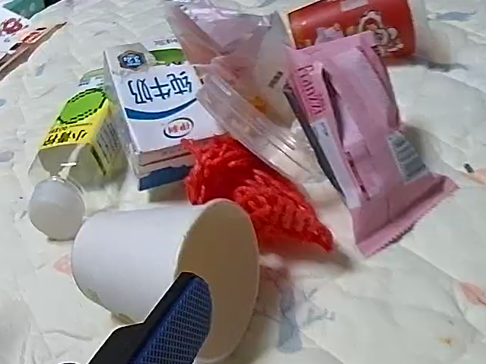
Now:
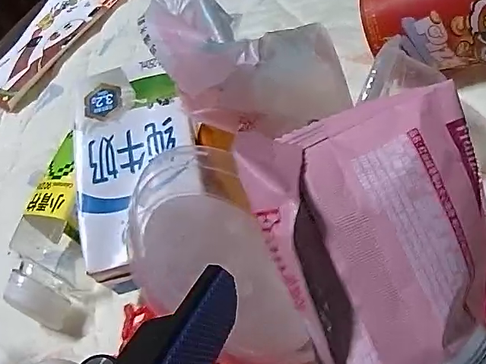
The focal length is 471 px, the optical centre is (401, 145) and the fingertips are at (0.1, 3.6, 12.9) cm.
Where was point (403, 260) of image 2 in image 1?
[364, 90]
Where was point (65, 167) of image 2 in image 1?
[81, 114]
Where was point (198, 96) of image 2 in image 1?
[226, 45]
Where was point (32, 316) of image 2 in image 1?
[44, 227]
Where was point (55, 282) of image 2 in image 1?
[78, 190]
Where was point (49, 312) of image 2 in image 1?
[72, 214]
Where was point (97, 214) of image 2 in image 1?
[143, 120]
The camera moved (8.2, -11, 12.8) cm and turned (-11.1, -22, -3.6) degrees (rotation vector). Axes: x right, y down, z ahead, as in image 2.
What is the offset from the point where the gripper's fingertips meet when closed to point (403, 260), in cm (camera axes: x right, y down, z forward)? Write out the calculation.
Same point in image 1: (364, 90)
Lens distortion: small
Without the rotation = (364, 90) rotated by (11.1, 22, 3.6) degrees = (560, -8)
Parallax in y = -8 - 260 = -268 px
Pixels from centre = -8 - 145 = -153 px
Depth = (focal length * move down - pixels from centre * move ahead) / parallax = (471 * (-11) - (-153) * 12.8) / (-268) = (-5181 - (-1958.4)) / (-268) = -3222.6 / (-268) = 12.0 cm
Right of the camera = (x - centre x) * depth / focal length = (403 - 401) * 12.0 / 471 = 0.1 cm
Down from the camera = (y - centre y) * depth / focal length = (260 - 145) * 12.0 / 471 = 2.9 cm
From the fingertips = (right, down, depth) - fingertips = (0.1, 2.9, 12.0) - (0.1, 3.6, 12.9) = (0.0, -0.7, -0.9) cm
Between the fingers? yes
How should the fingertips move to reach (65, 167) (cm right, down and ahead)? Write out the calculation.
Same point in image 1: (81, 114)
Lens distortion: large, but it has little effect on this depth
Without the rotation = (81, 114) rotated by (11.1, 22, 3.6) degrees = (298, 19)
Parallax in x = 298 - 65 = 233 px
Pixels from centre = 298 - 401 = -103 px
Depth = (focal length * move right - pixels from centre * move ahead) / parallax = (471 * 8.2 - (-103) * 12.8) / 233 = (3862.2 - (-1318.4)) / 233 = 5180.6 / 233 = 22.2 cm
Right of the camera ≈ -19.6 cm
Down from the camera ≈ 1.3 cm
From the fingertips = (right, down, depth) - fingertips = (-19.6, 1.3, 22.2) - (0.1, 3.6, 12.9) = (-19.7, -2.3, 9.3) cm
Between the fingers? no
